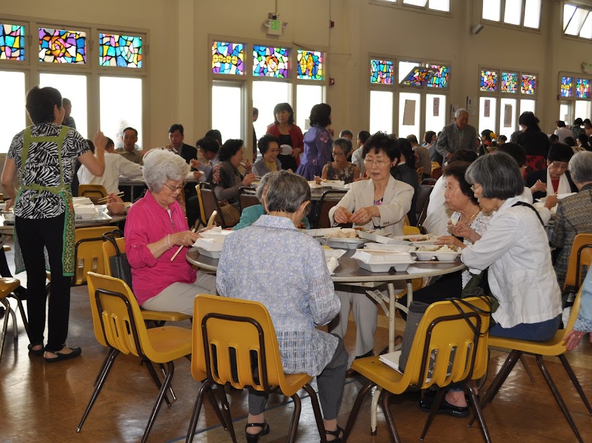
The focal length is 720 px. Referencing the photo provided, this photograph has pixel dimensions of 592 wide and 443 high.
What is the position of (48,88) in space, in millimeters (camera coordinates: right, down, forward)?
(-1458, -783, 4247)

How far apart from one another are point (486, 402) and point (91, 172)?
2580 millimetres

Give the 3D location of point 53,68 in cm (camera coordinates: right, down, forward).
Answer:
(-330, -208, 980)

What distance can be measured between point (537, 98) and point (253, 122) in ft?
29.6

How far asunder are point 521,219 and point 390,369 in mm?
893

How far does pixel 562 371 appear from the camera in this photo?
425 cm

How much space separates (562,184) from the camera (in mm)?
6334

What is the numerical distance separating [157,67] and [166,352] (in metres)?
8.36

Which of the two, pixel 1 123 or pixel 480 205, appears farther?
pixel 1 123

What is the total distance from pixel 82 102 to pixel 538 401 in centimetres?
817

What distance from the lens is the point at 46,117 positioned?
4.24 metres

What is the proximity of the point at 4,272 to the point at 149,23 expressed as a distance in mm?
5810

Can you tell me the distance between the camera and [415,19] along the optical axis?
48.1 feet

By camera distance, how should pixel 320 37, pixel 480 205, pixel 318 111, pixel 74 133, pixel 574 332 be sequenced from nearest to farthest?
pixel 574 332 < pixel 480 205 < pixel 74 133 < pixel 318 111 < pixel 320 37

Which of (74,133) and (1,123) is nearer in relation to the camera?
(74,133)

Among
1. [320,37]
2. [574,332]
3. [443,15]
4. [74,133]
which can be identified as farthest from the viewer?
[443,15]

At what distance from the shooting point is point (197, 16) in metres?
11.1

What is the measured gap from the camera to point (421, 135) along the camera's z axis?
49.9ft

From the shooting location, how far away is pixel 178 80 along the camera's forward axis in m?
10.9

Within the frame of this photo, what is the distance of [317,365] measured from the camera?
283 cm

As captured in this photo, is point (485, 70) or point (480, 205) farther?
point (485, 70)

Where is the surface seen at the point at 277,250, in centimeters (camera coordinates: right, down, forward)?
(-7, 11, 269)

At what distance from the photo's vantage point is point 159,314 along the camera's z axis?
3587 mm
